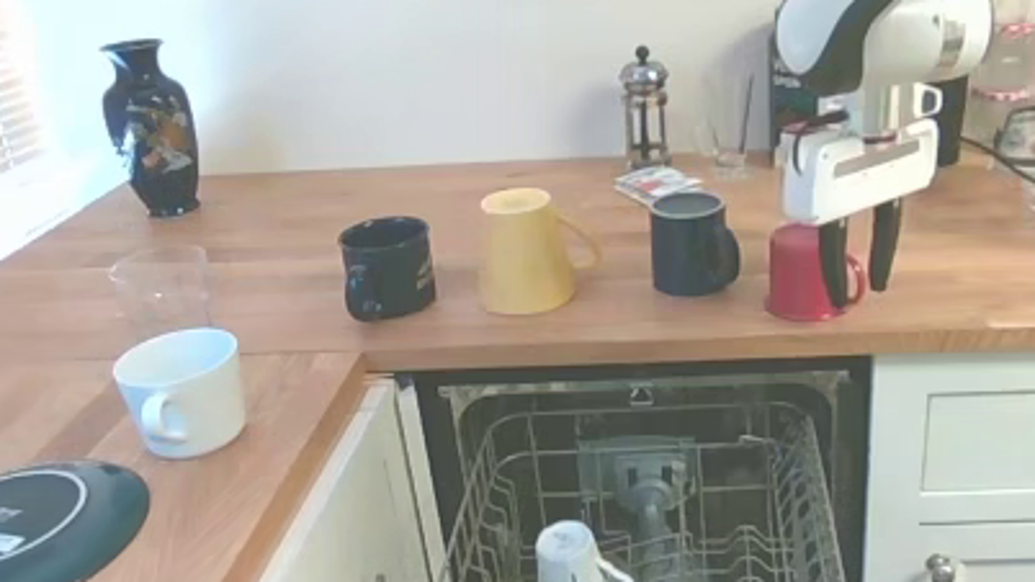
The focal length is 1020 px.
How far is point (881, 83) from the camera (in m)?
0.825
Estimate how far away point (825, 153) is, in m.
0.906
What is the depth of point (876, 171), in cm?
96.3
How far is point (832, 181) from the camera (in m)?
0.922
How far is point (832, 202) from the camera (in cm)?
92.8
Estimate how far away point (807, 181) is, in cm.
91.0
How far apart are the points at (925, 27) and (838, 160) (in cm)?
16.0
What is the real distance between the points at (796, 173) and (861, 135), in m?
0.075
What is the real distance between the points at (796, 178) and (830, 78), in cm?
13.6
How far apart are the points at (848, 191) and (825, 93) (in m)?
0.147
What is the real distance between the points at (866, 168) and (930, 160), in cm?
10.6
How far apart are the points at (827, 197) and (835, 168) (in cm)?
2.7
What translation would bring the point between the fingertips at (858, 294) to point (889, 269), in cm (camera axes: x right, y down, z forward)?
3.2, -2.6, 0.5
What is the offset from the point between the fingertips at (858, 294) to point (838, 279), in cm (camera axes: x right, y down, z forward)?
-2.9, -1.6, -3.6
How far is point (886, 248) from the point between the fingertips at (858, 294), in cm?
5.4
